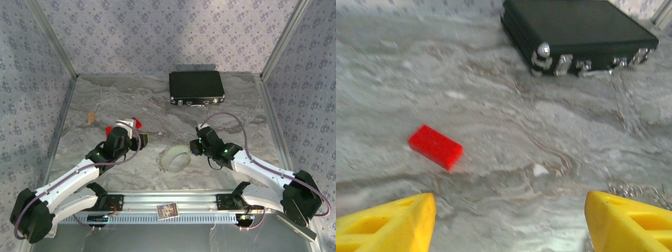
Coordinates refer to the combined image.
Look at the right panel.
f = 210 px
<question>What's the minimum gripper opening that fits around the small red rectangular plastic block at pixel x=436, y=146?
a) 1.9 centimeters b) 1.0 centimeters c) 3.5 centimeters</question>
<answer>c)</answer>
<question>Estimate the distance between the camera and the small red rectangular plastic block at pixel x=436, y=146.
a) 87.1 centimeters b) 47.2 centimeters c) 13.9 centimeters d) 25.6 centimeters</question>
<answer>d)</answer>
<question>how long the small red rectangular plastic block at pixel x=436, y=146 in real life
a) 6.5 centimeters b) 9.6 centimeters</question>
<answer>a)</answer>
